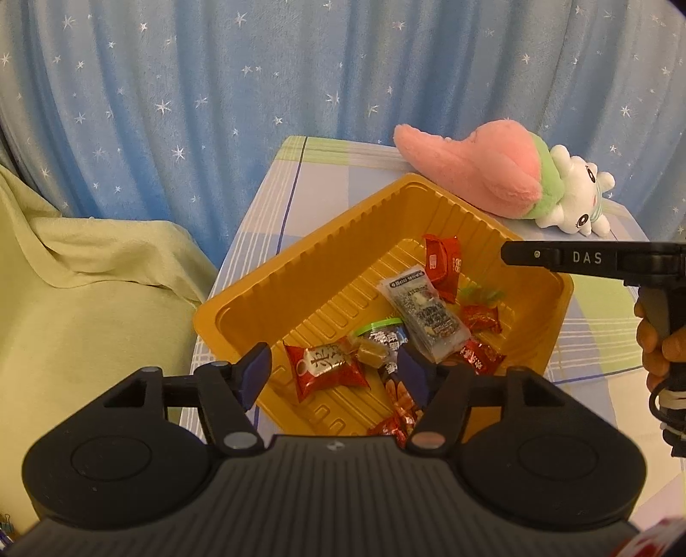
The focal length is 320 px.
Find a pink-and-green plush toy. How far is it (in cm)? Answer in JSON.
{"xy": [503, 169], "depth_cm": 32.8}
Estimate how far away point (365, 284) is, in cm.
31.1
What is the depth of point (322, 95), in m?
0.510
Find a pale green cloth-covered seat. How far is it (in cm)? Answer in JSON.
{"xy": [98, 300], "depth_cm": 65.4}
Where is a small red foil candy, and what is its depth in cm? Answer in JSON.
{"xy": [327, 366], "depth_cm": 22.0}
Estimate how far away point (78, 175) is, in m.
0.629
